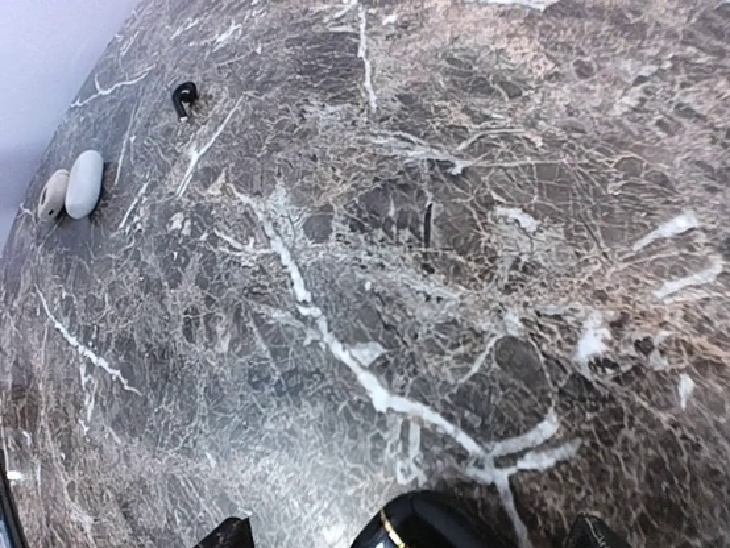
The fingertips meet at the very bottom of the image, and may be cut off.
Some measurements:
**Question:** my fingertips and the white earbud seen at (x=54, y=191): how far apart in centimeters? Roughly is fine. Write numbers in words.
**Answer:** forty-five centimetres

